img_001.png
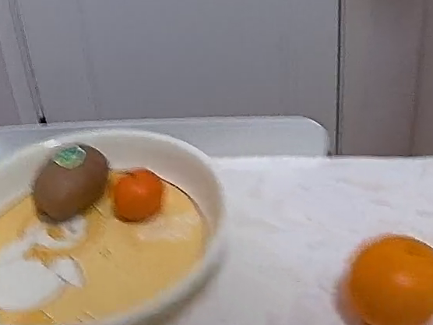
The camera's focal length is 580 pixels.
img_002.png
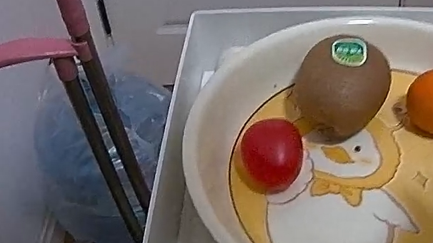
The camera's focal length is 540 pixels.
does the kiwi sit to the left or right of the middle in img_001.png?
Left

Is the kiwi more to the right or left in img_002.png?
Right

